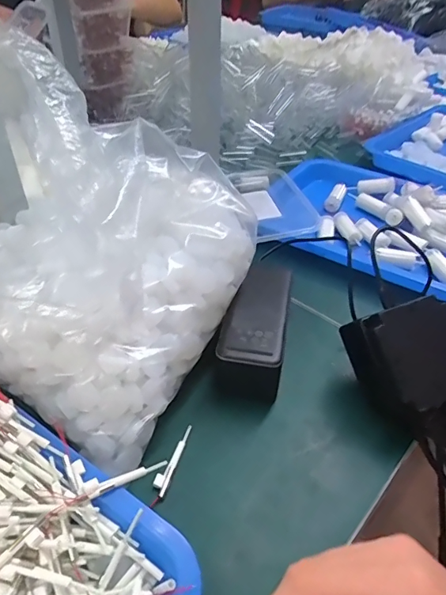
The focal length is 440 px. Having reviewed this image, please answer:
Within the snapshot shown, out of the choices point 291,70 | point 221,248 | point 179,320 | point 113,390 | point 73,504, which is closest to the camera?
point 73,504

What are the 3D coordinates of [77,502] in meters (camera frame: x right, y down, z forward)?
(-0.088, 0.124, 0.268)

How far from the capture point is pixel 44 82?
28.5 cm

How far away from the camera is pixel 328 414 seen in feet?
1.217

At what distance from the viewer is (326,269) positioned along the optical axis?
51.9 centimetres

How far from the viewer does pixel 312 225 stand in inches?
21.02

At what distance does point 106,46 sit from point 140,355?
736mm

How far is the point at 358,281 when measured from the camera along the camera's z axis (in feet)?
1.628

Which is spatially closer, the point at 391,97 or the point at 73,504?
the point at 73,504

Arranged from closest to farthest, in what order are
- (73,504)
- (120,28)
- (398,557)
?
(398,557)
(73,504)
(120,28)

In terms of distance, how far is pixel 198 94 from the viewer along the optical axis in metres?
0.621

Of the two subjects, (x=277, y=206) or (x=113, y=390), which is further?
(x=277, y=206)

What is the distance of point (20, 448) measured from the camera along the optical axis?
0.923 feet

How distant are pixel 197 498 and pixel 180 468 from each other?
2.5 cm

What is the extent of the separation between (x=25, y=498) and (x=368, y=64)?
975 mm

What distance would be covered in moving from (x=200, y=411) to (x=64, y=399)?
0.108 m

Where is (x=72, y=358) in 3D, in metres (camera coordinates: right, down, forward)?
(-0.105, 0.043, 0.310)

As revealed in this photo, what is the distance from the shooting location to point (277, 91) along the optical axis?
78.2cm

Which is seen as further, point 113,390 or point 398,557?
point 113,390

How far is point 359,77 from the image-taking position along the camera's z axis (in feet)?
2.988

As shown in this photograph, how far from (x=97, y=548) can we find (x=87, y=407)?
0.087 meters

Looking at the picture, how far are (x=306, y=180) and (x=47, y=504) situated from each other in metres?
0.566

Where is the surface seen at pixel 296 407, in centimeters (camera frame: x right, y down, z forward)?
(6.2, 9.4, 37.5)
